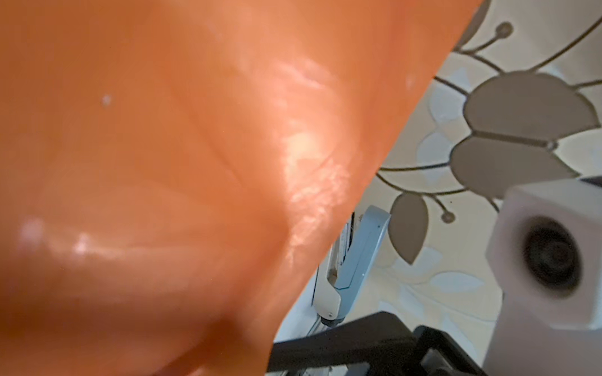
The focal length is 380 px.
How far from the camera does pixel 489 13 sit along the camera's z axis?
526 mm

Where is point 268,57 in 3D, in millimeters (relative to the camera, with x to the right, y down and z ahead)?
(-6, -19, 62)

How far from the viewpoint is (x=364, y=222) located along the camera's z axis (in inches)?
18.56

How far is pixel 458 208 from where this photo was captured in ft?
1.966

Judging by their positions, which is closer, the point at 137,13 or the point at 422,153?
the point at 137,13

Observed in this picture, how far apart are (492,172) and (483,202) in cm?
4.1

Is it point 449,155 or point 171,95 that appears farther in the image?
point 449,155

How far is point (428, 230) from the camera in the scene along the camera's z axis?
623mm

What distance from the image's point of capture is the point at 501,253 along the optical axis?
146 mm

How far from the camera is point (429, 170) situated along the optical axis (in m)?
0.599

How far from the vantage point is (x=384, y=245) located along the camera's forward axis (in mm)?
656

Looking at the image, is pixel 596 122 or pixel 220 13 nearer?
pixel 220 13

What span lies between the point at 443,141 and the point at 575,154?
0.462 ft

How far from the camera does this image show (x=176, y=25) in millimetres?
52

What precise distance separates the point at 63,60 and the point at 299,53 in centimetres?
3.6

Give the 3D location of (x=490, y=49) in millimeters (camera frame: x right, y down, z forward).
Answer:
(222, -156, 536)

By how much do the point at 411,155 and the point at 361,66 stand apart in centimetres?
54.6

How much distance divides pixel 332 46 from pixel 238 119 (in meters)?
0.021

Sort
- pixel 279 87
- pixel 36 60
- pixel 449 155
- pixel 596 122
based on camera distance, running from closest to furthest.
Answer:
pixel 36 60 < pixel 279 87 < pixel 596 122 < pixel 449 155

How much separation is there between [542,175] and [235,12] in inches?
22.89

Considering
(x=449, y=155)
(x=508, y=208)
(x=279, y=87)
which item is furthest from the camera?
(x=449, y=155)

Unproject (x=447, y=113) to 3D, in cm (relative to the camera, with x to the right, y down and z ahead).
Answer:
(18.9, -9.2, 57.1)

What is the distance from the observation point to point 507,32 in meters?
0.526
